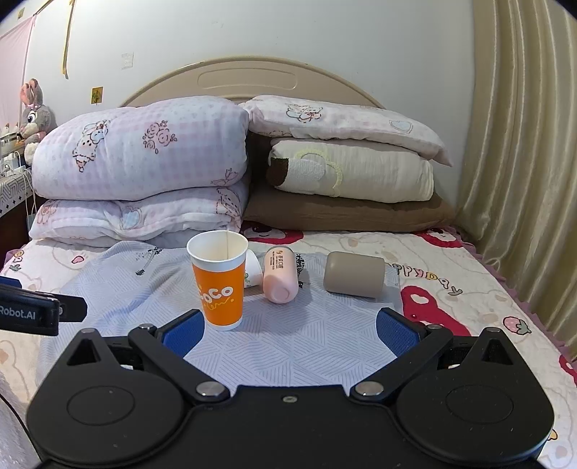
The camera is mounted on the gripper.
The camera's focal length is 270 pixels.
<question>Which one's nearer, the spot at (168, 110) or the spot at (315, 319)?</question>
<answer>the spot at (315, 319)</answer>
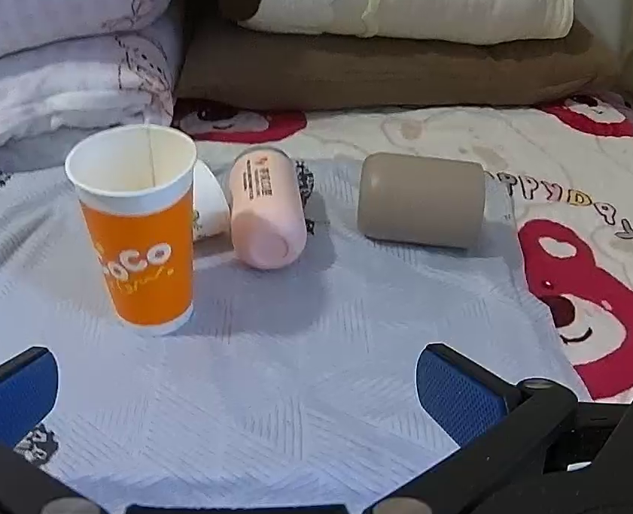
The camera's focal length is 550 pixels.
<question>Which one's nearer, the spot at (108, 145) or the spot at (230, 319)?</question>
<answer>the spot at (108, 145)</answer>
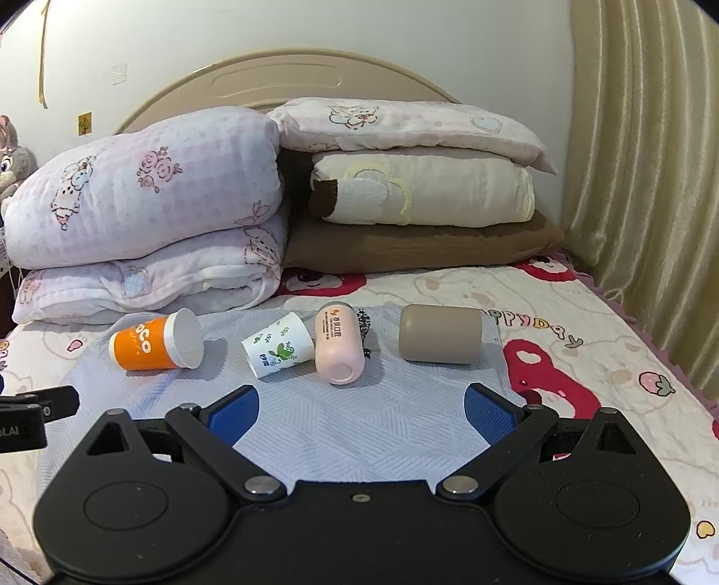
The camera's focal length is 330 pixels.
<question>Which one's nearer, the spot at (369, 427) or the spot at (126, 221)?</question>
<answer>the spot at (369, 427)</answer>
